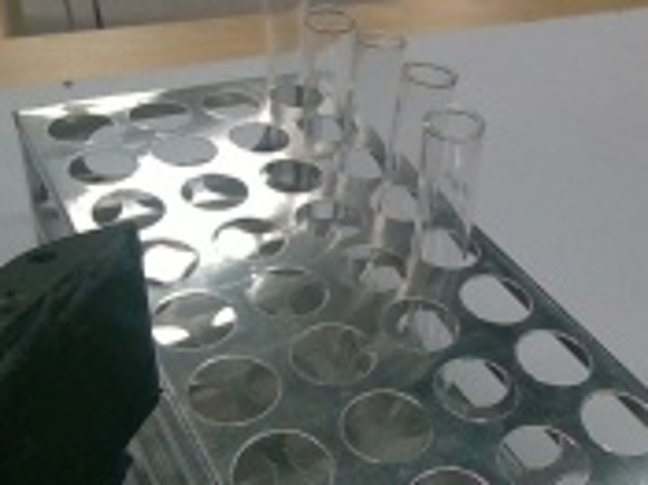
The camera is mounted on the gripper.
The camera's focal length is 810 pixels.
[request] At what distance from the camera does point x=283, y=68 appear in inches? Don't use digits.
[reply] Eleven inches.
[request] Between point x=283, y=68 and point x=238, y=264, how far is it in inches? Don't use digits.
[reply] Four inches.
[request] Would point x=190, y=412 be more than 5.2 inches from the camera in this shot? True or false?
[reply] True.
